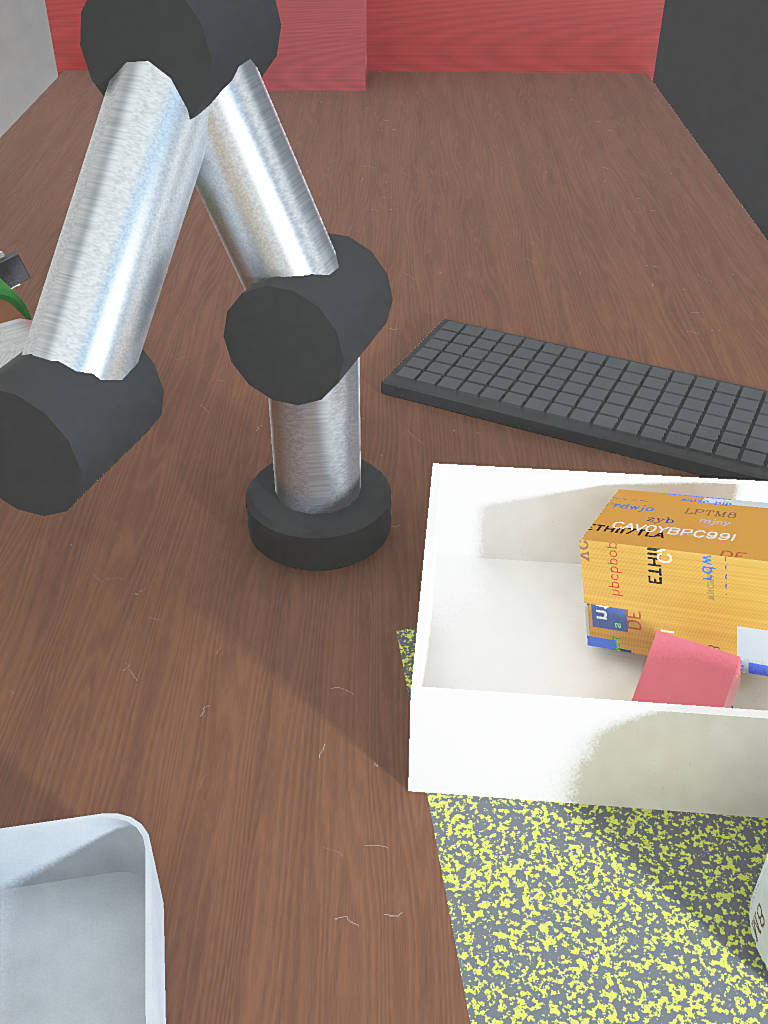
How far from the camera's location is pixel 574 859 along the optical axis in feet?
1.716

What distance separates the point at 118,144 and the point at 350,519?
0.272 meters

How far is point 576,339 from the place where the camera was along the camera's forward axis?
96.5cm

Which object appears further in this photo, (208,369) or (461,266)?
(461,266)

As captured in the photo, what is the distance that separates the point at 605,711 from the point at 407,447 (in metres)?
0.358

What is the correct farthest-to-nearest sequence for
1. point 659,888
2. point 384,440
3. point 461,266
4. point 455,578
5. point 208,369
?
point 461,266 > point 208,369 > point 384,440 > point 455,578 > point 659,888

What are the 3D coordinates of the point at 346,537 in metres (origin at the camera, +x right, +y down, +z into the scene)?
(-0.025, 0.017, 0.684)

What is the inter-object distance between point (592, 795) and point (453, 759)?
7.6 centimetres

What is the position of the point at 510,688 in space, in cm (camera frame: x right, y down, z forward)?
(7.4, 10.3, 61.2)

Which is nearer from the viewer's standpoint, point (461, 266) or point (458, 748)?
point (458, 748)

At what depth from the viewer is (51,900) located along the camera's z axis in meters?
0.501

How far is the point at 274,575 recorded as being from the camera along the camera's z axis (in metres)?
0.697

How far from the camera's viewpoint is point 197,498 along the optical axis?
766mm

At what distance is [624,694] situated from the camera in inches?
23.94

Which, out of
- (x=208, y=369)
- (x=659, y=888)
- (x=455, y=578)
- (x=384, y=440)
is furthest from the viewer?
(x=208, y=369)

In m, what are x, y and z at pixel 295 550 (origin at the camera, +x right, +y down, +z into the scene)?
(-0.058, 0.025, 0.688)

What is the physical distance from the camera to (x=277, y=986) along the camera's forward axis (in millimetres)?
470

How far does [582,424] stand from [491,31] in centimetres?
109.5

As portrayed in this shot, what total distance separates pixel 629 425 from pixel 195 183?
0.391 metres

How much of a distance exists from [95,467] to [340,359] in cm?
15.2

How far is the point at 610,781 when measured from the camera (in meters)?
0.537

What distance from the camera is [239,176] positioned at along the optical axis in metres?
0.570
